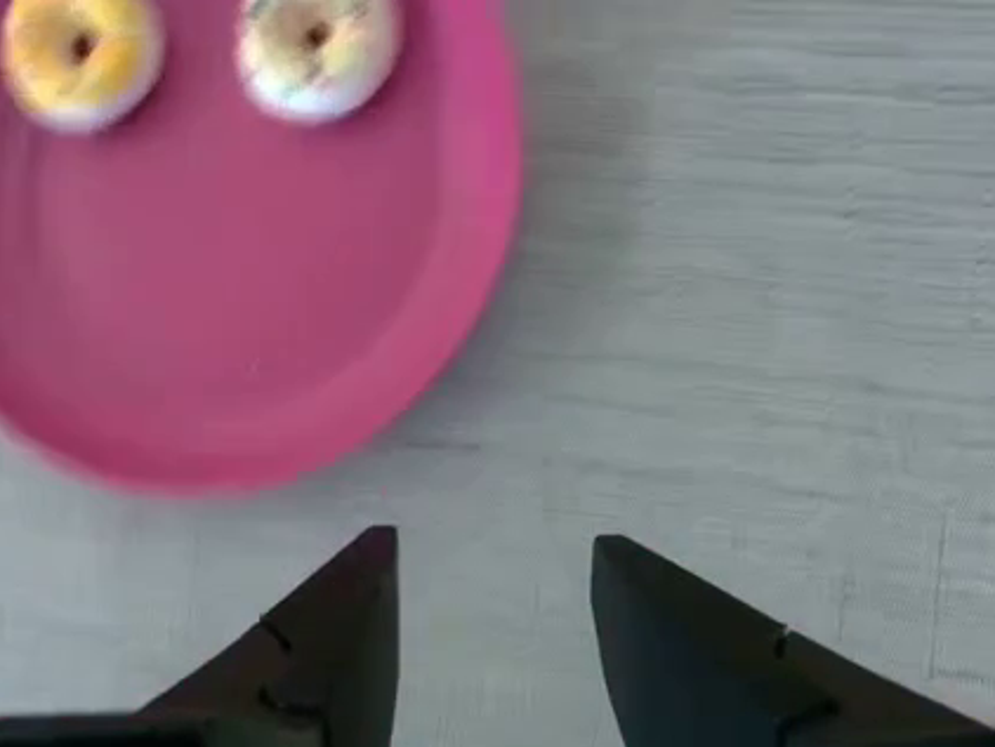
Q1. For the gripper to line up with the red plate at (218, 281), what vertical move in the gripper's frame is needed (meters)?
A1. up 0.017 m

Q2. right shift needed to reach the red plate at (218, 281)? Write 1 for yes and 0 for no.
A2. 0

Q3. what's the in-plane offset to the pale sprinkled donut at (312, 48) from the tool tip's line
[meters]
A3. left 0.049 m / up 0.088 m

Q4. To line the hand up with the yellow donut at (81, 57), how far left or right, and how far up or down (meters)?
A4. left 0.127 m / up 0.087 m

Q5. With 0.079 m more along my pointing direction, would I still be short of the pale sprinkled donut at (312, 48)? Write 1 for yes and 0 for no.
A5. 1

